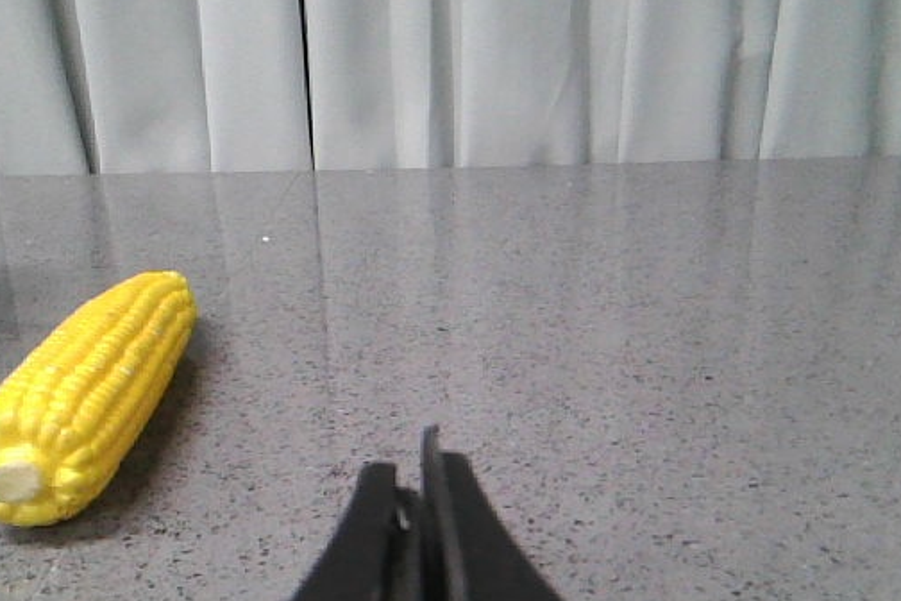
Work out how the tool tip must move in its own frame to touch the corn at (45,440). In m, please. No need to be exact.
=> 0.11 left, 0.07 down, 0.14 forward
